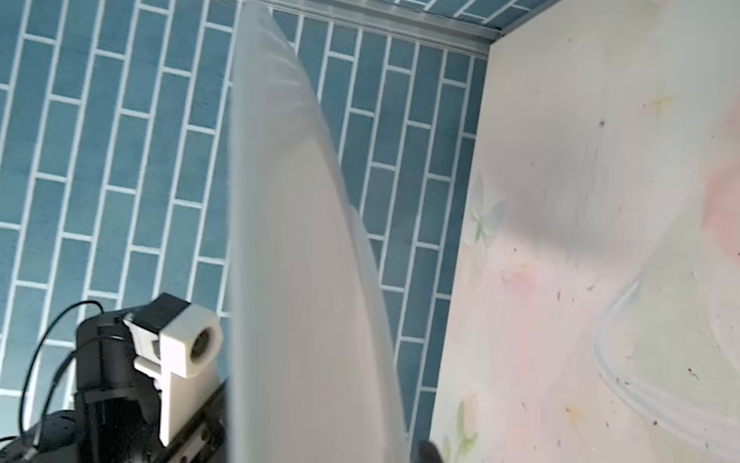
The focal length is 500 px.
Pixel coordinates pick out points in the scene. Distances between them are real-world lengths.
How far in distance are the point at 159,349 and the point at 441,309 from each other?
0.45 meters

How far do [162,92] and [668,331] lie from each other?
0.58m

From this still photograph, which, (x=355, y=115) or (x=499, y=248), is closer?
(x=499, y=248)

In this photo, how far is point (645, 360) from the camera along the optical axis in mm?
321

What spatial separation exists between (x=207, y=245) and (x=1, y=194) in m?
0.25

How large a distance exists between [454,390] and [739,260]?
39.1cm

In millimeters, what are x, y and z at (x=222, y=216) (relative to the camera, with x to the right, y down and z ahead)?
(-190, -21, 651)

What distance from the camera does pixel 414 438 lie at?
2.392 ft

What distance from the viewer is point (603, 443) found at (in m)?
0.35

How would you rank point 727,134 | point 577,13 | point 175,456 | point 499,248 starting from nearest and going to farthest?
1. point 727,134
2. point 175,456
3. point 577,13
4. point 499,248

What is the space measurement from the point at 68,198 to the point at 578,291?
584 millimetres

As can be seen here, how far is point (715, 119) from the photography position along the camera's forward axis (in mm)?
284

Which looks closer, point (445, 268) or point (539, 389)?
point (539, 389)

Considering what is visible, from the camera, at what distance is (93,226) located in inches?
24.76

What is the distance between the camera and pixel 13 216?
0.61 meters

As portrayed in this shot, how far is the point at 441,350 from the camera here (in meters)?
0.72

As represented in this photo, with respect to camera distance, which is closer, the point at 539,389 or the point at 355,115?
the point at 539,389

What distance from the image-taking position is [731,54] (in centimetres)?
27.8

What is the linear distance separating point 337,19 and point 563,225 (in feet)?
1.27

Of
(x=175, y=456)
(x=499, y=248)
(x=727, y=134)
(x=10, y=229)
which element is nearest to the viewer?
(x=727, y=134)

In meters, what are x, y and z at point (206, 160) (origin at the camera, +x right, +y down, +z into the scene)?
(-0.210, -0.088, 0.641)

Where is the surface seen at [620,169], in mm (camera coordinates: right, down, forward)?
(180, -43, 360)

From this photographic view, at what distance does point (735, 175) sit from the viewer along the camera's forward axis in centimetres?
26.9
